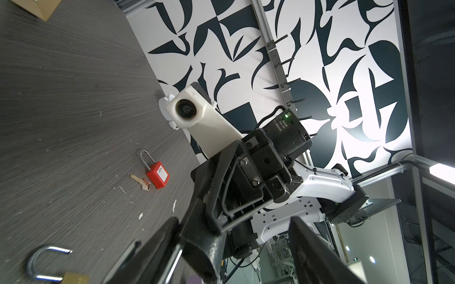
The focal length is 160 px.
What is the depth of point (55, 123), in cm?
21.8
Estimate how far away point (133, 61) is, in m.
0.475
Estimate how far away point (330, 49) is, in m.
0.633
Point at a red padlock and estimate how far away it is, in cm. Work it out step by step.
Position in the image: (158, 175)
Edges: (146, 173), (160, 162)
Size in pixels = √((160 - 146)² + (173 - 162)²) = 18 px
Real size ≈ 3.8 cm
Distance = focal length · real size / size in pixels = 160 · 3.8 / 18 = 33.8 cm
